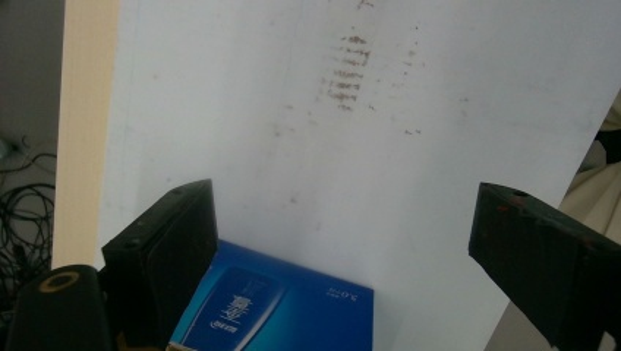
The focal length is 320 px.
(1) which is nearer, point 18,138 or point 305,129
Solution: Point 305,129
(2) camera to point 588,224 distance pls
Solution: About 0.426 m
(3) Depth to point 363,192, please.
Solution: About 0.342 m
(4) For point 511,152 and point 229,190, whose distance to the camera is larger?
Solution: Point 229,190
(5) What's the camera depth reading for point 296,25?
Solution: About 0.320 m
